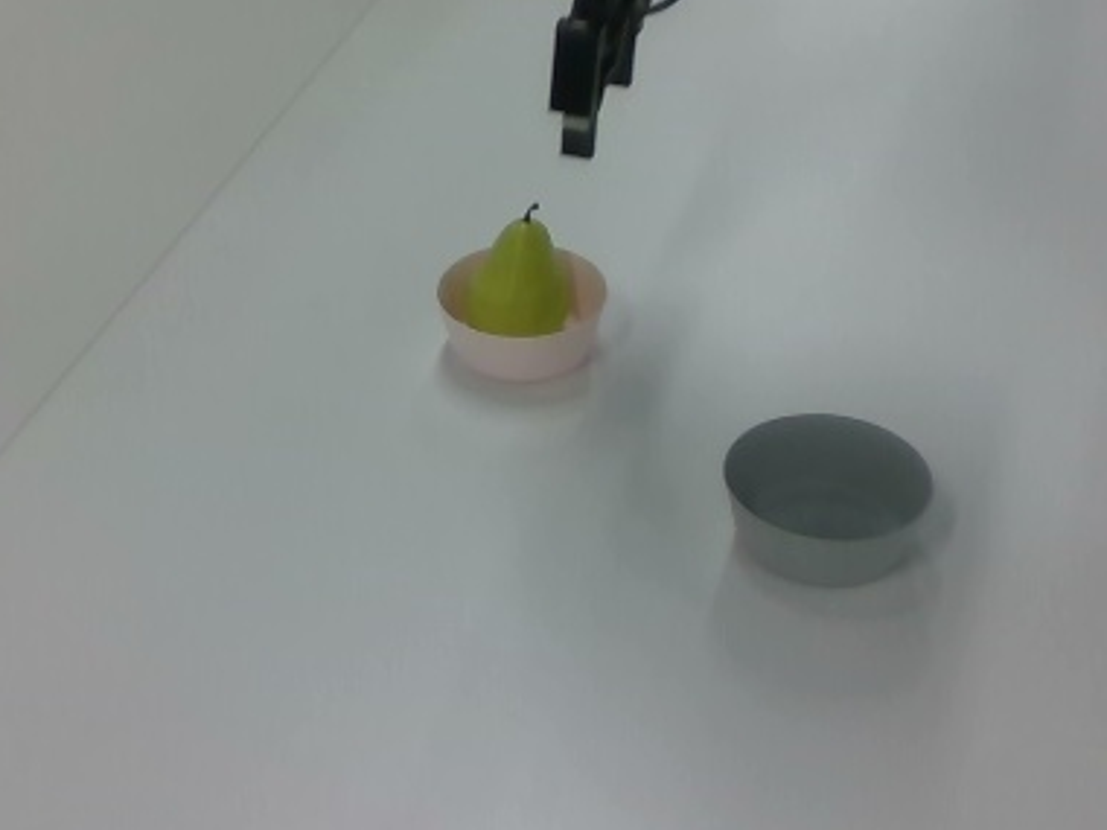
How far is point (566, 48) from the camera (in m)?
1.059
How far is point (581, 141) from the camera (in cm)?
111.1
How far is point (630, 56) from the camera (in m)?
1.177
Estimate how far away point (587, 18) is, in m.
1.061
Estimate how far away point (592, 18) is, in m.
1.062
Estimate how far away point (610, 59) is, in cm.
108.9
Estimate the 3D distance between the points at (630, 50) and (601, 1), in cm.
11.2
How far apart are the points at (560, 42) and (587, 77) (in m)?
0.026
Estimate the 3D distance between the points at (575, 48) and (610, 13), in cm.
3.8
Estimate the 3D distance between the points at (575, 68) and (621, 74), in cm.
13.3
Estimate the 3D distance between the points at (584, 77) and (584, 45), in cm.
2.0
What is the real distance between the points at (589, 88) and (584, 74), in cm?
1.0
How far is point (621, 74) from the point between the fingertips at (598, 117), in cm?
4.4
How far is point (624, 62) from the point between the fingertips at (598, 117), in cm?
4.7
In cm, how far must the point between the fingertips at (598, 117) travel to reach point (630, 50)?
5.2
